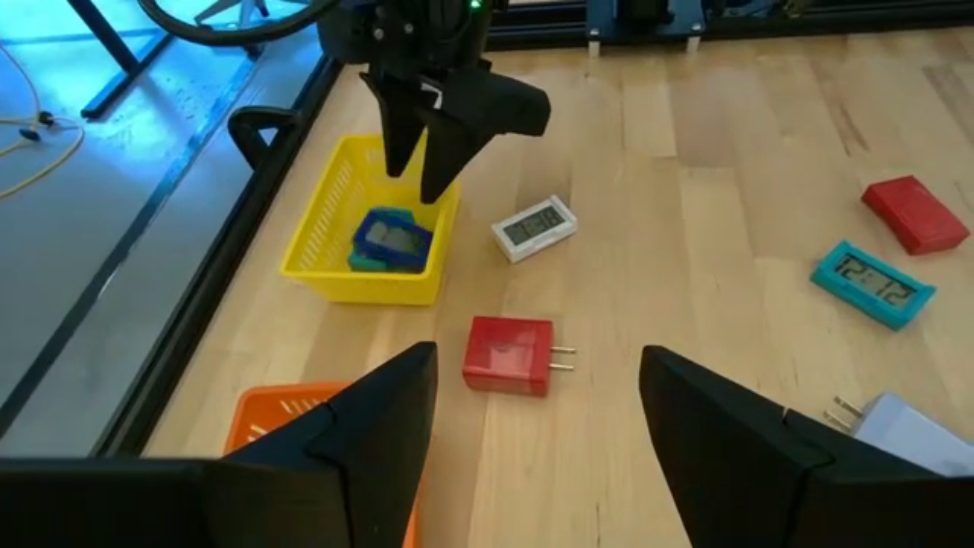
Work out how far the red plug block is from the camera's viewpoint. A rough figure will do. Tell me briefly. Depth: 32 cm.
